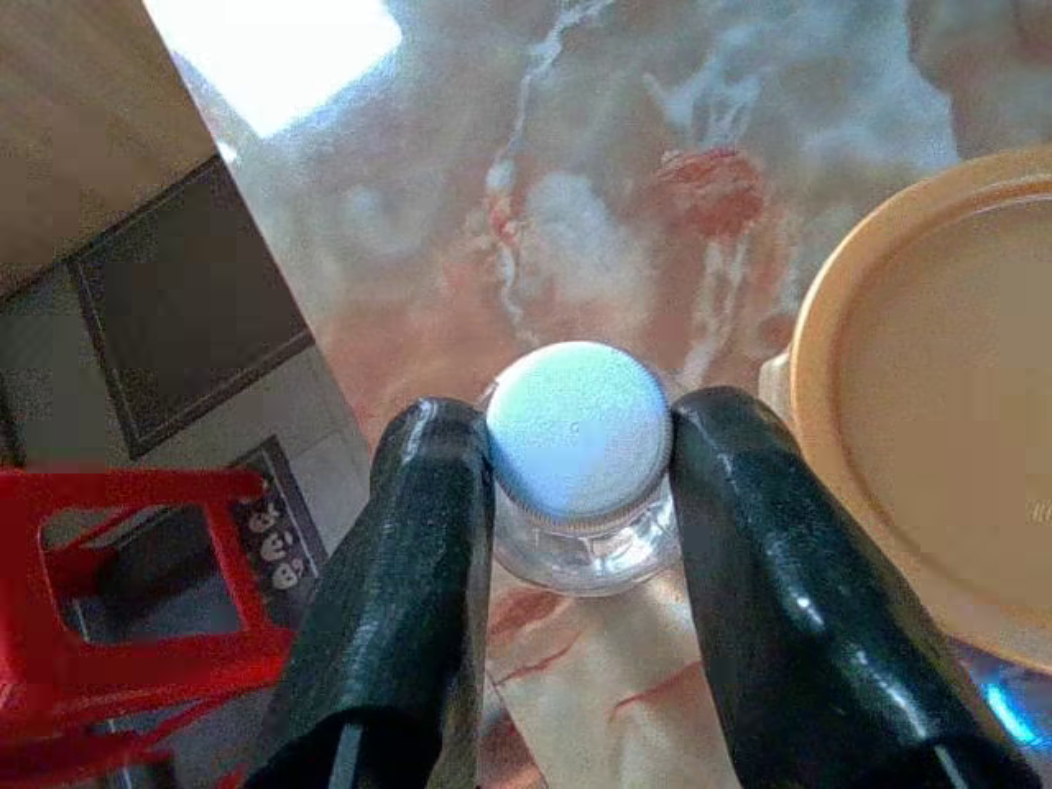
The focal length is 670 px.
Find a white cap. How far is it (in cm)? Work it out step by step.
Location: (579, 423)
Edges: (565, 342), (595, 522)
Size in the image = sqrt((595 - 565)^2 + (522 - 342)^2) = 182 px
True size ≈ 2.7 cm
Distance = focal length * true size / size in the image = 670 * 2.7 / 182 = 9.9 cm
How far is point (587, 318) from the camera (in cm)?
24.5
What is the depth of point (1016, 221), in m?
0.165
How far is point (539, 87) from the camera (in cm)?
27.7
